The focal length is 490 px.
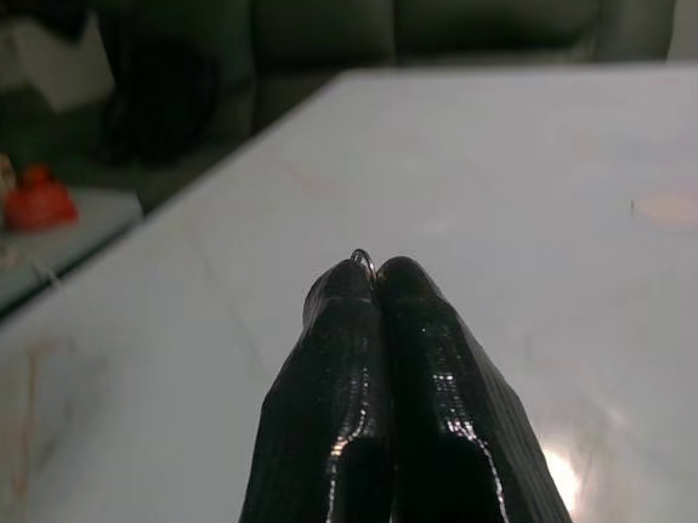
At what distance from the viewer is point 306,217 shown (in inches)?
14.23

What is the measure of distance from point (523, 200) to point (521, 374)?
16.5 cm

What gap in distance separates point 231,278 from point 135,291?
0.06 m

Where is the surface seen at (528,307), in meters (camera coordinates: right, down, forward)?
(0.089, 0.023, 0.245)

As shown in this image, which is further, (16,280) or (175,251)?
(16,280)

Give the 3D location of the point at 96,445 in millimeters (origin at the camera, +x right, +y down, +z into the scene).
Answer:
(-107, 78, 206)

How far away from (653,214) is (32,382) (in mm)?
365

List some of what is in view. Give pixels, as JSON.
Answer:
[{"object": "key ring", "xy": [362, 255]}]

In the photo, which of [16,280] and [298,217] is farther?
[16,280]

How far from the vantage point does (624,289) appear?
0.25 metres

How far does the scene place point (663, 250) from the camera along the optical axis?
27.2 cm

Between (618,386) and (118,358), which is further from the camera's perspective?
(118,358)

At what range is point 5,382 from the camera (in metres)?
0.25

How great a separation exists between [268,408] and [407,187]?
0.33 meters

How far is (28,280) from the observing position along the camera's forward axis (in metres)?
0.91

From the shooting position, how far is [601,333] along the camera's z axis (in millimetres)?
225

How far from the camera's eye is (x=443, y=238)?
12.25 inches

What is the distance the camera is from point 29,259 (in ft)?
3.02
